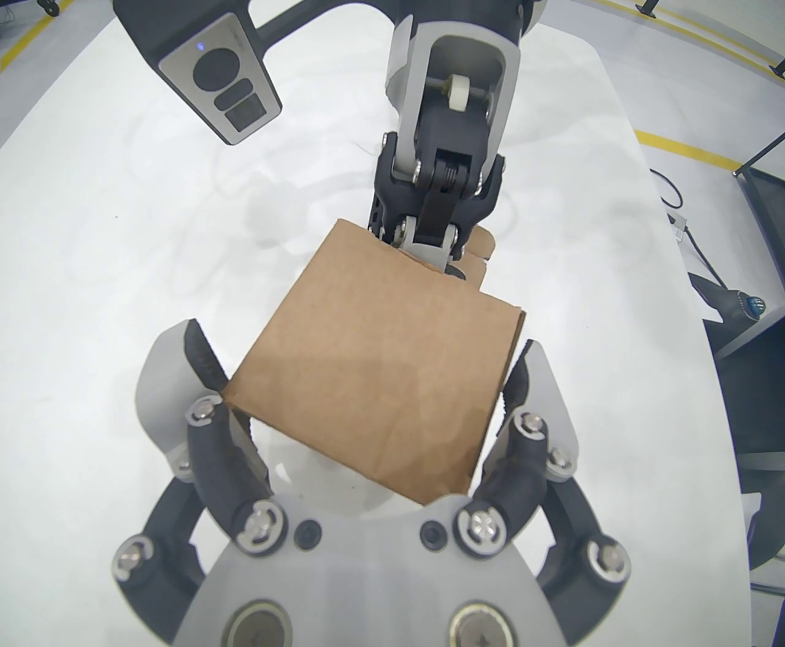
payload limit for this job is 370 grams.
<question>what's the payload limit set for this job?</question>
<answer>the payload limit is 370 grams.</answer>
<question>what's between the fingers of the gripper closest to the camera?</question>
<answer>a brown cardboard box</answer>
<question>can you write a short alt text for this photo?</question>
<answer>a wrist-camera view of two robot grippers at a brown cardboard box over a white table.</answer>
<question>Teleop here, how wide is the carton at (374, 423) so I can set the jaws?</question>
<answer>0.08 metres</answer>
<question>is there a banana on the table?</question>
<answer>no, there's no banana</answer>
